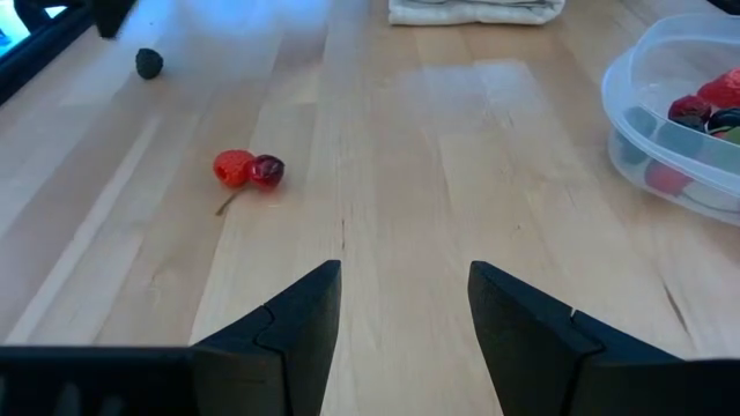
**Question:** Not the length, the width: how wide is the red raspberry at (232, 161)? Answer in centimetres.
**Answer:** 2.3 centimetres

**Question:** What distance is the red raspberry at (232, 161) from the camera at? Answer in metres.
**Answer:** 0.240 metres

